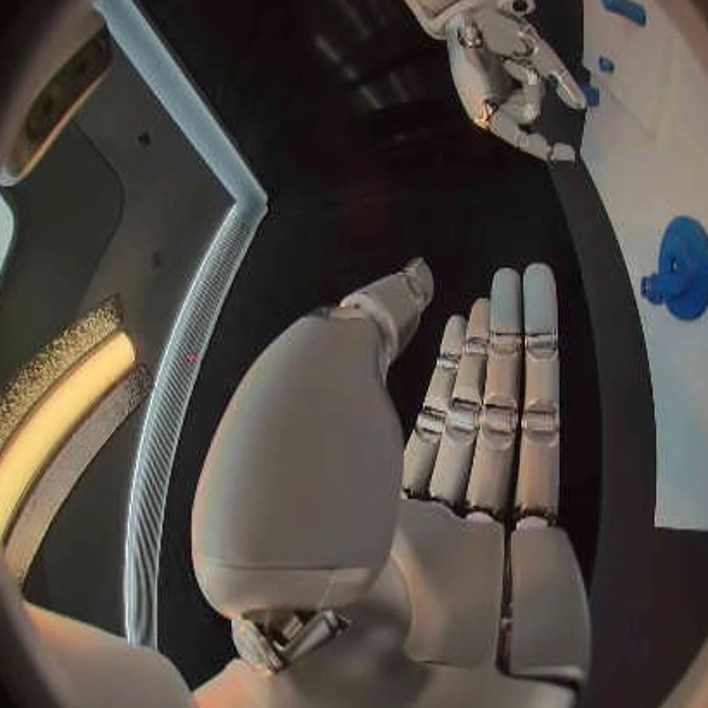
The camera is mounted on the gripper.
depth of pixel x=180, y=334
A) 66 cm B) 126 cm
B
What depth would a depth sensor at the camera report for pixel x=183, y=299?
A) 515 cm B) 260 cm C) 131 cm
C
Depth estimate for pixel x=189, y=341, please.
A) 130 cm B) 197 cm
A
